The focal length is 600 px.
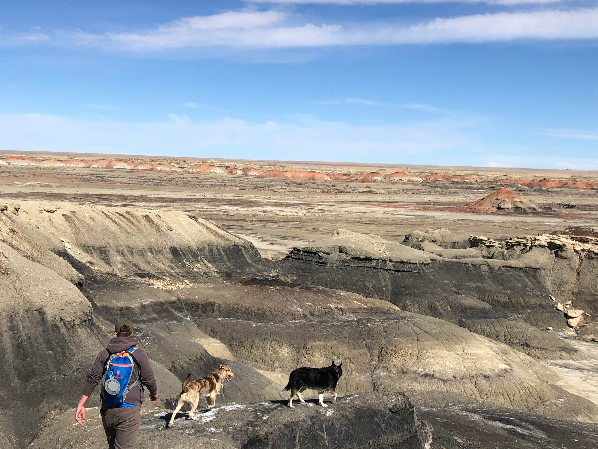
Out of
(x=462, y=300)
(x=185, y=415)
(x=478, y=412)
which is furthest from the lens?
(x=462, y=300)

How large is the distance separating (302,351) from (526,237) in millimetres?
24983

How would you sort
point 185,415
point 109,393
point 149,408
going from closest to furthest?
point 109,393
point 185,415
point 149,408

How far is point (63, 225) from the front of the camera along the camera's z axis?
34287mm

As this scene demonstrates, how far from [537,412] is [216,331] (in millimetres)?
13782

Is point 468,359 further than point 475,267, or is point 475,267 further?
point 475,267

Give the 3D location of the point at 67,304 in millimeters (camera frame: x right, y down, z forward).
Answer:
(-6693, 2331, 17183)

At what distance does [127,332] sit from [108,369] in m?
0.46

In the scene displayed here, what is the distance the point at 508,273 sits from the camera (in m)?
38.5

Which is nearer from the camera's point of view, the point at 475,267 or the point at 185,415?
the point at 185,415

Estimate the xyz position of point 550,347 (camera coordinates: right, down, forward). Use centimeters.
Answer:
(1315, 647, 3060)

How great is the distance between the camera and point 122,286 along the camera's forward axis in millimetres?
26859

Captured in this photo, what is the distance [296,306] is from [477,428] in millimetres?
13935

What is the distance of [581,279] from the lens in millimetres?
38558

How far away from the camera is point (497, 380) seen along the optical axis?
24309 mm

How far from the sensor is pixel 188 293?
29384 mm

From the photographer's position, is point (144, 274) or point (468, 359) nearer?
point (468, 359)

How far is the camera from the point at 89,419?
1290 centimetres

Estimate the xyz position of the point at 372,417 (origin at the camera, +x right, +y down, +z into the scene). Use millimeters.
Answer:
(1363, 3562, 10697)

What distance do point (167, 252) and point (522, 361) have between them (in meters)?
22.4

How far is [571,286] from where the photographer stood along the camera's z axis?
126 ft

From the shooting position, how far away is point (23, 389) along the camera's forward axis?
14.6m

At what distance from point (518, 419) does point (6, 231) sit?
1877 centimetres
